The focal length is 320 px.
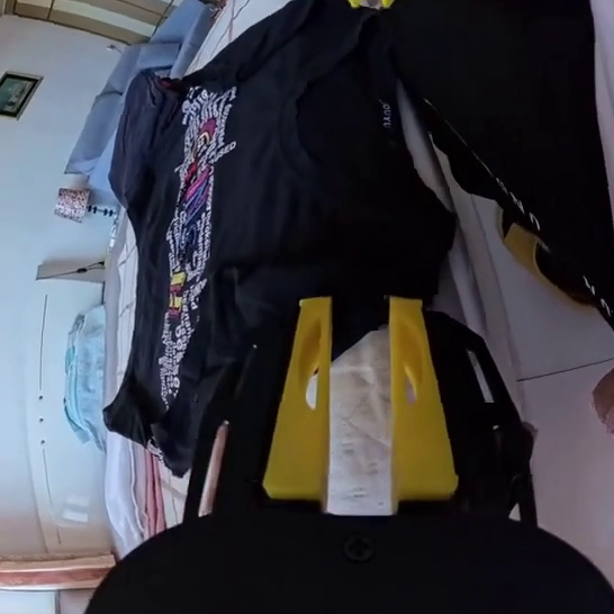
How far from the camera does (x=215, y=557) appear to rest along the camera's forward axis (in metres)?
0.046

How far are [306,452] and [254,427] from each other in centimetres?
1.5

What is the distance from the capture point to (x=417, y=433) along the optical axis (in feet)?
0.229

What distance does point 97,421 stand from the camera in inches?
59.63

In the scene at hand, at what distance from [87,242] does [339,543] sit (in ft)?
9.040

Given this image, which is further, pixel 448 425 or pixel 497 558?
pixel 448 425

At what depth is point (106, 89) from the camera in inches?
85.14

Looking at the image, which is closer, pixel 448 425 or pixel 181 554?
pixel 181 554

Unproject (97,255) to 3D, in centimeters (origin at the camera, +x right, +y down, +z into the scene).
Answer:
(-164.9, -39.1, 217.4)

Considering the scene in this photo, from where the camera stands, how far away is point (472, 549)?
4.1 cm

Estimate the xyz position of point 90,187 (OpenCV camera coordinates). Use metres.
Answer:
(-1.683, -0.898, 2.027)

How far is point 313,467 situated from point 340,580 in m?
0.027

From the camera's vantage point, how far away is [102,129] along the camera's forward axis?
205.7 cm

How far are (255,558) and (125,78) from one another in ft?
11.480

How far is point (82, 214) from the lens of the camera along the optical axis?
2002mm

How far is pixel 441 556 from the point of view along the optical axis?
0.042 metres

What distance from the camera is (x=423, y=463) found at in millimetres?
63

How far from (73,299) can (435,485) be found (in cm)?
250.3

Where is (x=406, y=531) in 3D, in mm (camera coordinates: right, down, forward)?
(17, 41, 47)

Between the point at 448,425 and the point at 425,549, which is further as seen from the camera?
the point at 448,425

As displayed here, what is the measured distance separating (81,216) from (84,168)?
38.7cm
